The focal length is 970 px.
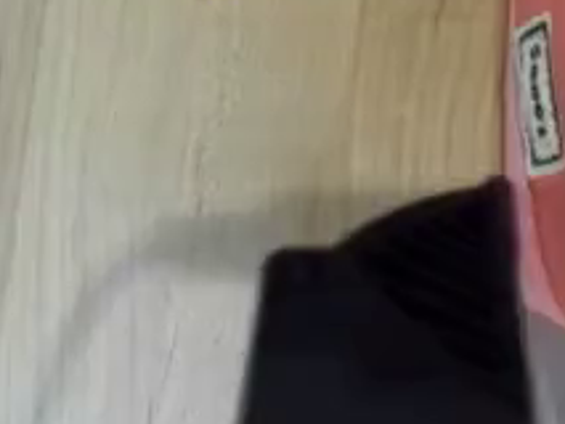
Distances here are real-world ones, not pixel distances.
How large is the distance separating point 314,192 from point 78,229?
67 millimetres

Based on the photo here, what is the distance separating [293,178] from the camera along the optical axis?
10.85 inches

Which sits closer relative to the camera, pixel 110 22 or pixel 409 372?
pixel 409 372

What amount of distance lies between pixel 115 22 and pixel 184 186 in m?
0.053

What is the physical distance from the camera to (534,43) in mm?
222

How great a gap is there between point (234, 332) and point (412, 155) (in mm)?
69

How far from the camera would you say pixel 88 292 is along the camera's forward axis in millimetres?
283

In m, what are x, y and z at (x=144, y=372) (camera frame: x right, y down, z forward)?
(-0.036, 0.043, 0.278)

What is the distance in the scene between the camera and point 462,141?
26.7 cm

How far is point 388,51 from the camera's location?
0.274 m

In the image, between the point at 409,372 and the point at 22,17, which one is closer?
the point at 409,372

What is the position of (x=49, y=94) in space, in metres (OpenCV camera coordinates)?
(-0.066, -0.034, 0.292)

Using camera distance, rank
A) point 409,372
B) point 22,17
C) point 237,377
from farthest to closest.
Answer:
point 22,17
point 237,377
point 409,372

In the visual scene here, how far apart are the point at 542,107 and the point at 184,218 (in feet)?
0.359

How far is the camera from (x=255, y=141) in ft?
0.914

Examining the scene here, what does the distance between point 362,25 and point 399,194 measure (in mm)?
51

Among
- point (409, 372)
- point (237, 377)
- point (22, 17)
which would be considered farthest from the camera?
point (22, 17)

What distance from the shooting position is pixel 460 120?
0.879 ft

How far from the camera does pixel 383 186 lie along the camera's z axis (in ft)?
0.887

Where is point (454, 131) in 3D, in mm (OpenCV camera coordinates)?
(49, -23, 268)

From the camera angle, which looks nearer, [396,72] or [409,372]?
[409,372]

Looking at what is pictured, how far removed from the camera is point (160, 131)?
0.284m

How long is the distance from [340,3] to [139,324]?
0.106m
